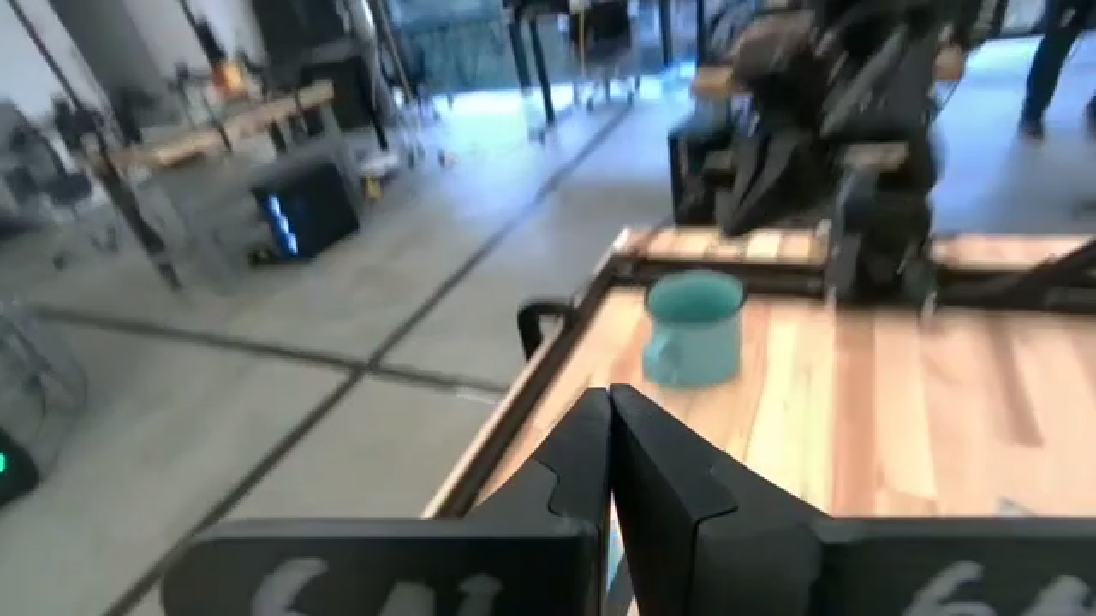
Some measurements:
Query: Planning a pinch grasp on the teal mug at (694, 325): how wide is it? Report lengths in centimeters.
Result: roughly 9.6 cm
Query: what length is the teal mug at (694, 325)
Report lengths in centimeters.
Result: roughly 13.8 cm
